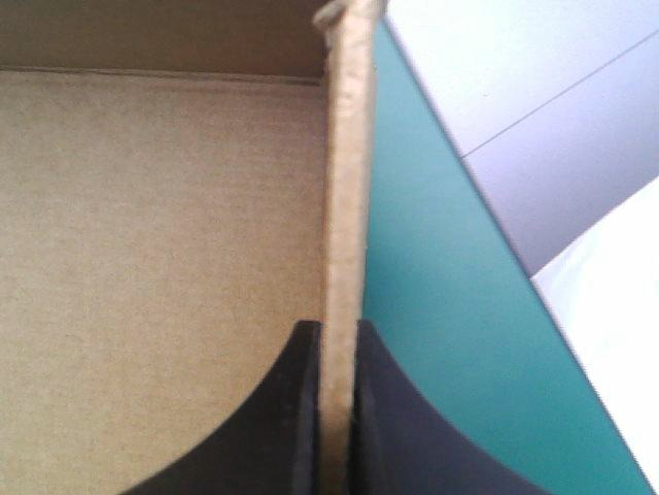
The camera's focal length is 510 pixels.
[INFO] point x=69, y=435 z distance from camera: 19.3 cm
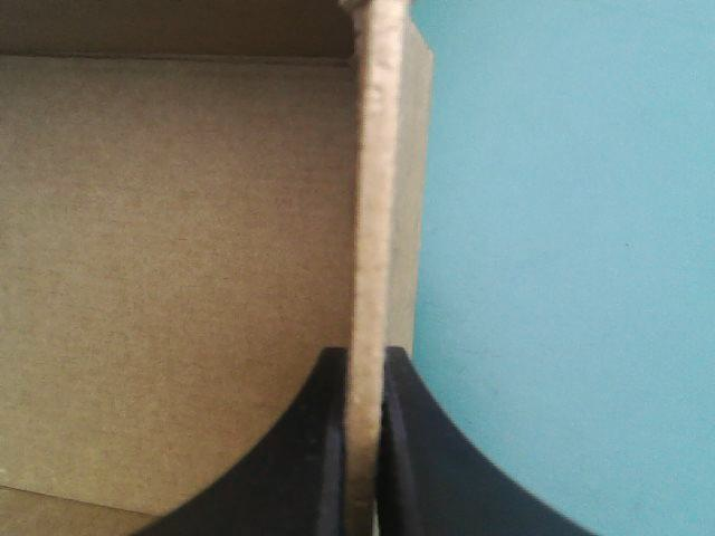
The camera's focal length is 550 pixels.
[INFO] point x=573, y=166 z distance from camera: 35.5 cm
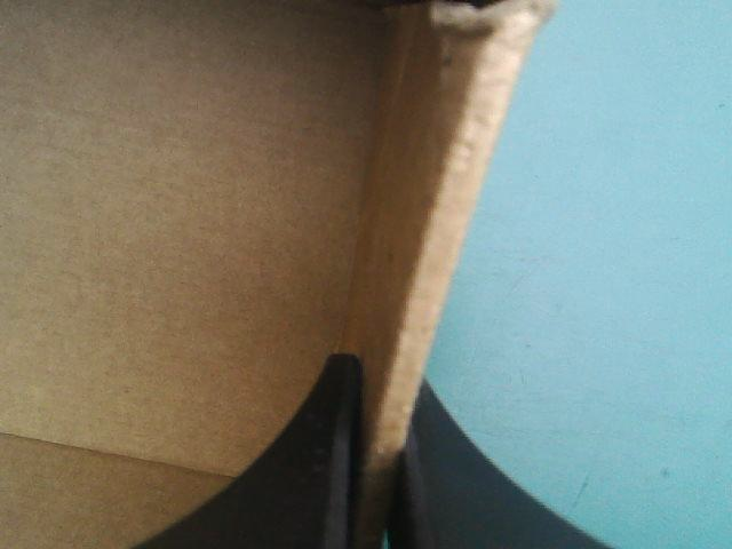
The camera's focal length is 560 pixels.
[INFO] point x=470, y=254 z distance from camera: 26.2 cm
